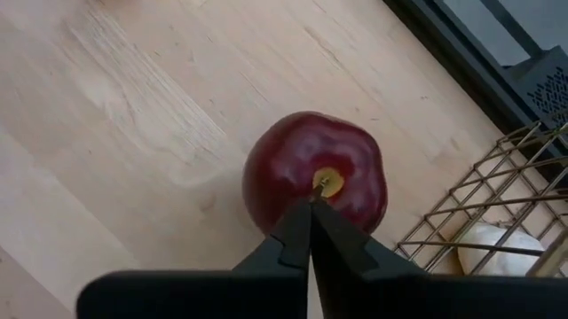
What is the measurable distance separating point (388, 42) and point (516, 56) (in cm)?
10.3

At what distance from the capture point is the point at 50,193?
0.17m

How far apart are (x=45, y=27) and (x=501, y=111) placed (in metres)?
0.32

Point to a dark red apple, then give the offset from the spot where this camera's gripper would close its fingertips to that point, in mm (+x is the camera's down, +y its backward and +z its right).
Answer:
(302,164), offset (-17, -12, -4)

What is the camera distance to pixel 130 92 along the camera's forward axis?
187mm

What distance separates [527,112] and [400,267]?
0.749ft

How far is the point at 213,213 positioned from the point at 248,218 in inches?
0.92

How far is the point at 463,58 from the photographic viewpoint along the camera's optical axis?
20.9 centimetres

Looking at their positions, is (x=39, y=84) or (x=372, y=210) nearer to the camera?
(x=372, y=210)

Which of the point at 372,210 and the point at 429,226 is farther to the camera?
the point at 429,226

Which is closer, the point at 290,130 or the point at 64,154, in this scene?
the point at 290,130

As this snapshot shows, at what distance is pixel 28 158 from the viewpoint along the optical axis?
0.17m

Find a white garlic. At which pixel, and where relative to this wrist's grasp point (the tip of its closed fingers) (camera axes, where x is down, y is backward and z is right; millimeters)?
(485,237), offset (32, -79, 120)

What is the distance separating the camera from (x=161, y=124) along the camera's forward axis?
188mm

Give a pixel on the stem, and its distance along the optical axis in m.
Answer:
(327, 184), 0.120 m

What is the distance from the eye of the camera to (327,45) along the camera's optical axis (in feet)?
0.69

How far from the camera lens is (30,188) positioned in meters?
0.17

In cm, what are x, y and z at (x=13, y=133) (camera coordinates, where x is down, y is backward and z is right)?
(-1.7, -17.4, -16.6)

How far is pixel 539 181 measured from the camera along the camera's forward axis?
225mm

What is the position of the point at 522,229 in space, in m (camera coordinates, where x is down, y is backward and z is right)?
(0.053, -0.219, 0.181)
